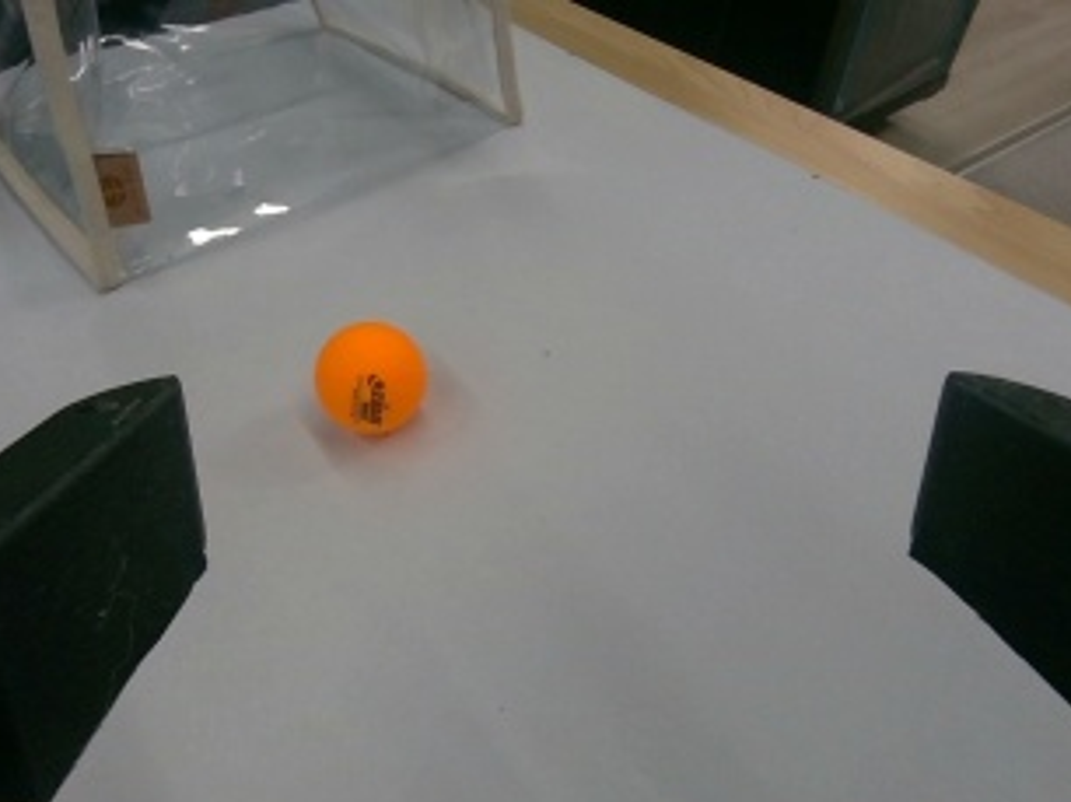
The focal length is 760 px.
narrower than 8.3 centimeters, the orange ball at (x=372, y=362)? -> yes
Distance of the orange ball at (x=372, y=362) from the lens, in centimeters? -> 25.9 centimeters
